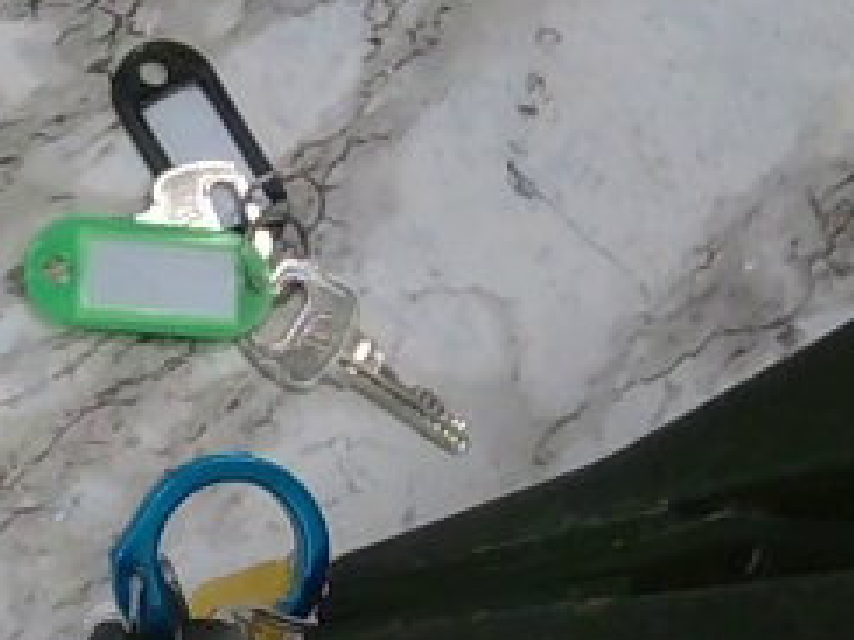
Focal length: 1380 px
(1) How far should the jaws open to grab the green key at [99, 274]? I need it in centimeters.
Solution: ~2.2 centimeters
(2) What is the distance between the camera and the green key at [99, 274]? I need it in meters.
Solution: ~0.266 meters
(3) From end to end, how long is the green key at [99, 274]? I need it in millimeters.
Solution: ~48 millimeters
